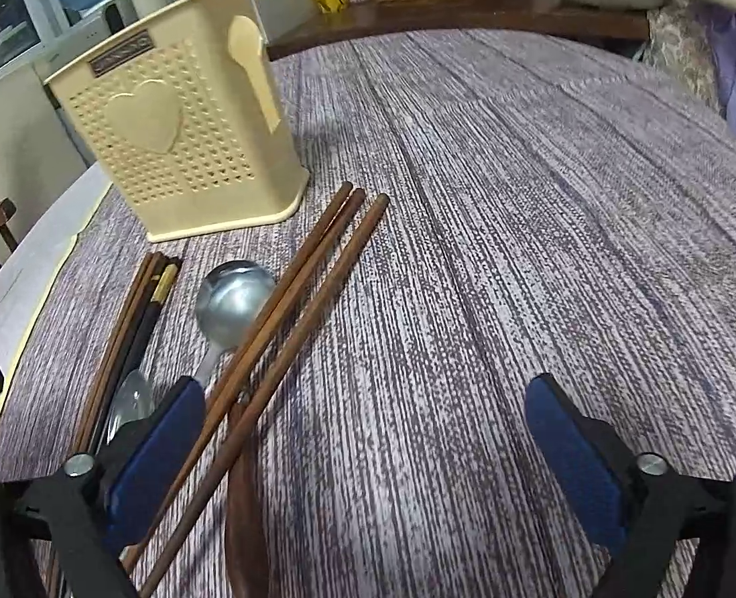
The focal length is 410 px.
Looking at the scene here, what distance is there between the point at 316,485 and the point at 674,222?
220 millimetres

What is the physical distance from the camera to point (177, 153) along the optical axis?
22.7cm

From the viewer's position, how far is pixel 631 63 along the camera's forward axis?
31.7cm

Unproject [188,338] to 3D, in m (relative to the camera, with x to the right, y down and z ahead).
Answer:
(-0.098, 0.023, 0.210)

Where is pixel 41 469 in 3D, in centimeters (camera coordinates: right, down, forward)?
(-18.6, 10.4, 16.7)

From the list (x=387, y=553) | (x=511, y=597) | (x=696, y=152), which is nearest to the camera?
(x=511, y=597)

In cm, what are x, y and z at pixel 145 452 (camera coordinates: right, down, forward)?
(-4.9, 3.5, 7.8)

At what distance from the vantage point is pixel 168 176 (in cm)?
24.2

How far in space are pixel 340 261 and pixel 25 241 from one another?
0.462m

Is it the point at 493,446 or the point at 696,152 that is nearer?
the point at 493,446

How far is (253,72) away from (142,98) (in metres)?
0.070

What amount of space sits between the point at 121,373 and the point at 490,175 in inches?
9.81

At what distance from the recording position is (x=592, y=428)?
82mm

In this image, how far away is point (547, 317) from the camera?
166mm

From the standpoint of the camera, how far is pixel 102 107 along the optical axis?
0.646ft

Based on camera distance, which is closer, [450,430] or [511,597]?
[511,597]

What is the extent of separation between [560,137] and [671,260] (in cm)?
13.2

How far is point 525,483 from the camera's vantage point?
0.409 feet

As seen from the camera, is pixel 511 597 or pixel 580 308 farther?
pixel 580 308

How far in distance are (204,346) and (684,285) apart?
24.1 cm

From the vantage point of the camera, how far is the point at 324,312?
0.658 ft

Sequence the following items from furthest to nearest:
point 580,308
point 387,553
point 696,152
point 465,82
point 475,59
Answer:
point 475,59, point 465,82, point 696,152, point 580,308, point 387,553

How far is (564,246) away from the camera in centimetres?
18.8
